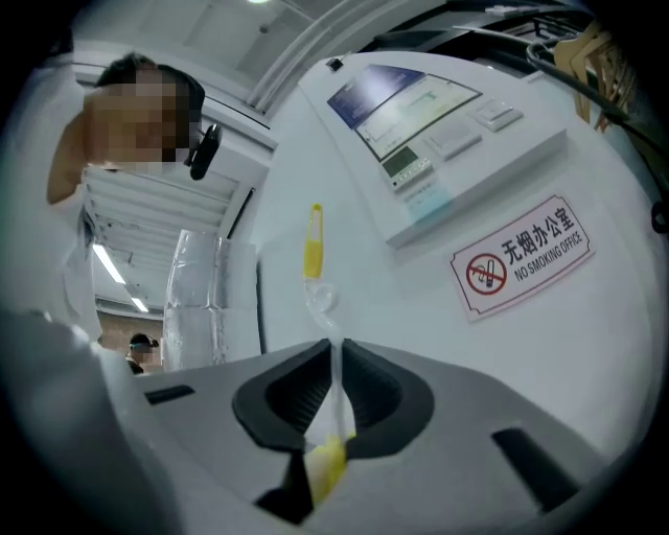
Camera-to-point at (202, 229) range? I need it in cm.
Approximately 166.0 cm.
What is the depth value of the point at (244, 135)? I need it in cm.
Approximately 97.1 cm.
Depth to the point at (241, 312), please. I need it in cm.
Approximately 57.3 cm.
